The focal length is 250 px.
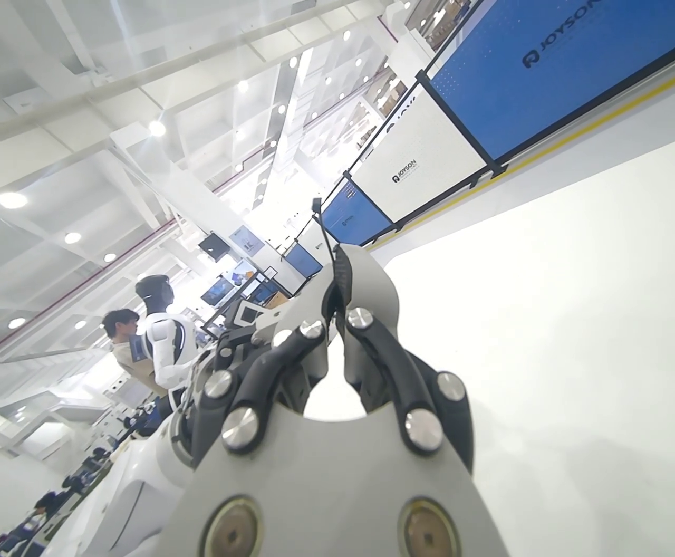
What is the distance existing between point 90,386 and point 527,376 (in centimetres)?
907.7

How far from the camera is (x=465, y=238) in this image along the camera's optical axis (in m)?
0.495

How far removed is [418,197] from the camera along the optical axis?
9.341 feet

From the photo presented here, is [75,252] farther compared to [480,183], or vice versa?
[75,252]

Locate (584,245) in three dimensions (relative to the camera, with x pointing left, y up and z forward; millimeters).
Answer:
(-280, 23, 276)

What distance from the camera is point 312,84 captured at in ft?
21.571

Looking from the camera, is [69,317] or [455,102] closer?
[455,102]

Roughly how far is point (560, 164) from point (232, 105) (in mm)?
6562

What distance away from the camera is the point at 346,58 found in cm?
707.9

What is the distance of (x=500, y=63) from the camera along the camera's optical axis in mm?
1688

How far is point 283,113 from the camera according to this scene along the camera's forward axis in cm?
674.0

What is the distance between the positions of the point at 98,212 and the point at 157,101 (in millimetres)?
2939

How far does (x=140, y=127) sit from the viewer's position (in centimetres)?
424.3

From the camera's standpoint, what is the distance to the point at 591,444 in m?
0.163

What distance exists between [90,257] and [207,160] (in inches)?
149.60

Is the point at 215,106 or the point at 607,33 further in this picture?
the point at 215,106

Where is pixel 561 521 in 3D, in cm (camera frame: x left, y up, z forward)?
(-13.7, -16.2, 14.7)

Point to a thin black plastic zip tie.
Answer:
(322, 227)
